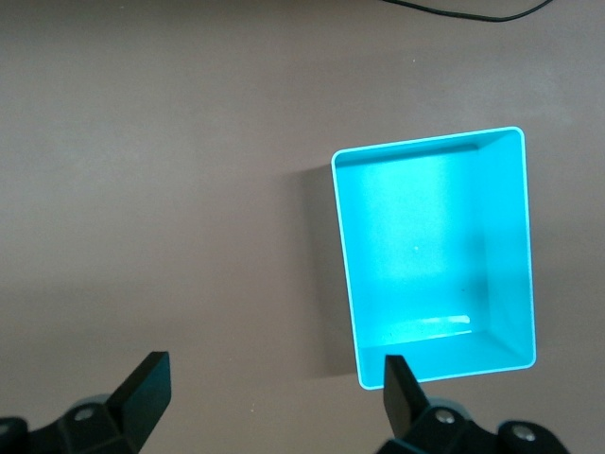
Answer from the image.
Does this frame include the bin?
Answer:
yes
